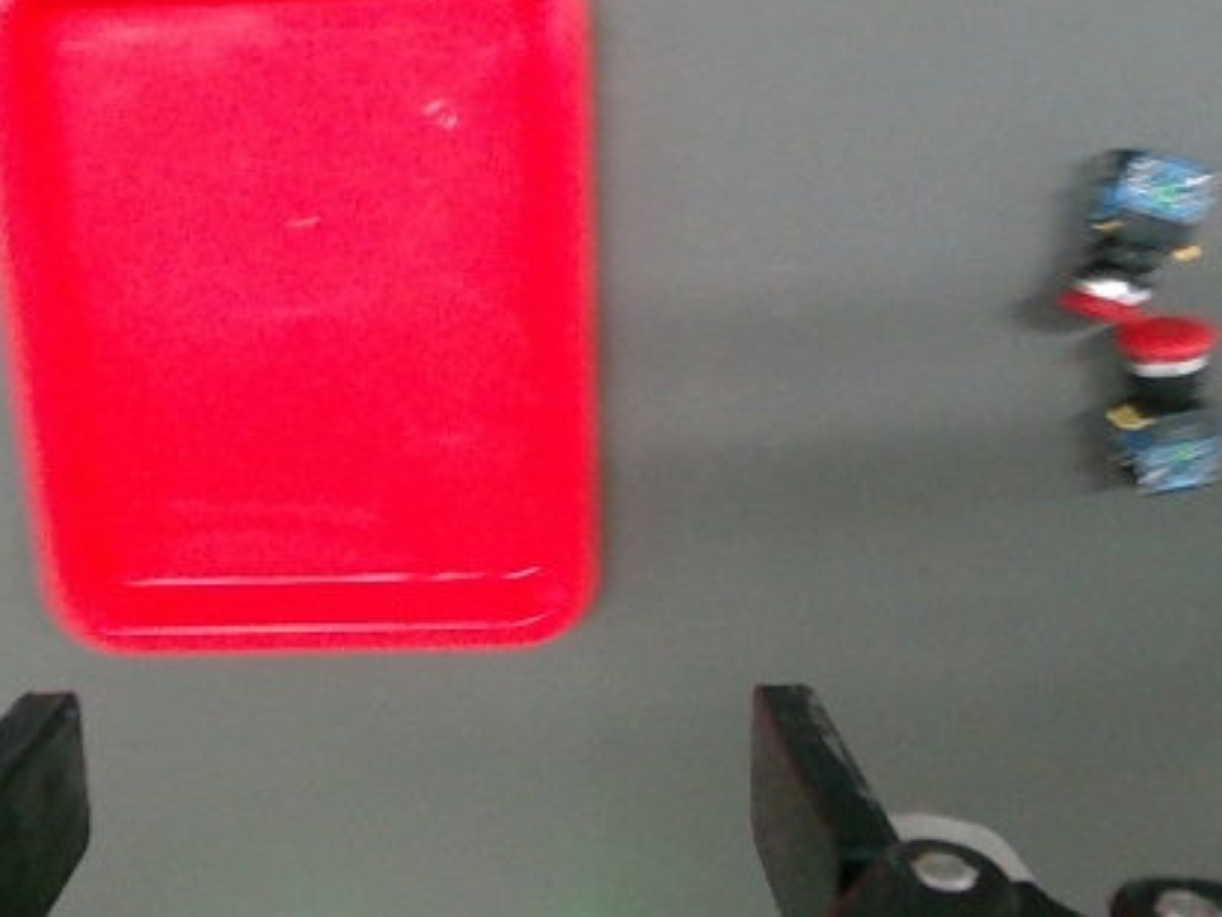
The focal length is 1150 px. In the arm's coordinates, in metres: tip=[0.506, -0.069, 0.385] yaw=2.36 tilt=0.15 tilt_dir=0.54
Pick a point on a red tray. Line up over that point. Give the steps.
Red tray: at (286, 170)
Where the gripper would land: (504, 267)
Offset right in the picture: about -0.100 m
Offset up in the picture: about 0.048 m
Picture right, in the arm's axes = (cos(yaw), sin(yaw)) = (cos(2.36), sin(2.36)) = (-0.710, 0.704)
Picture up, in the arm's axes = (-sin(yaw), cos(yaw)) = (-0.704, -0.710)
Move = offset right * picture right + offset up * picture up = -0.100 * (-0.710, 0.704) + 0.048 * (-0.704, -0.710) = (0.037, -0.104) m
Target = tip + move = (0.506, -0.069) + (0.037, -0.104) = (0.543, -0.173) m
Distance to move = sqrt(0.037^2 + (-0.104)^2) = 0.110 m
Lined up to begin with (within 0.02 m)? 0.110 >= 0.02, so no
